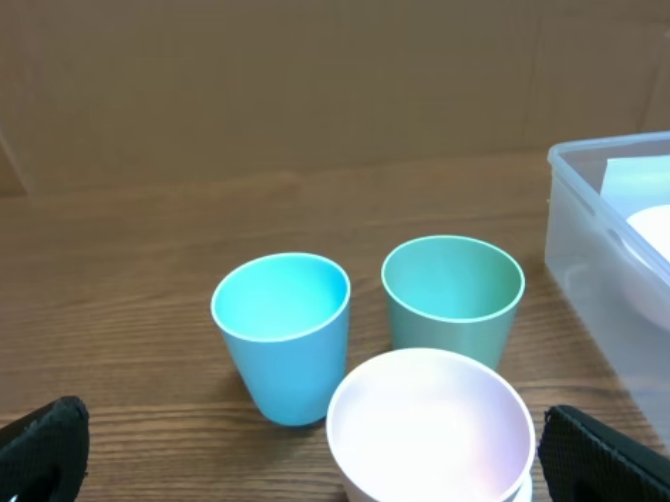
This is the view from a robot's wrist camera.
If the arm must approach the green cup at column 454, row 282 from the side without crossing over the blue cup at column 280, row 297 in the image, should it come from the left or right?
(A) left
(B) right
B
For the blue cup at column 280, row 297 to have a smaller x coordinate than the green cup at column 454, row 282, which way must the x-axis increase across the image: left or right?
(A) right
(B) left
A
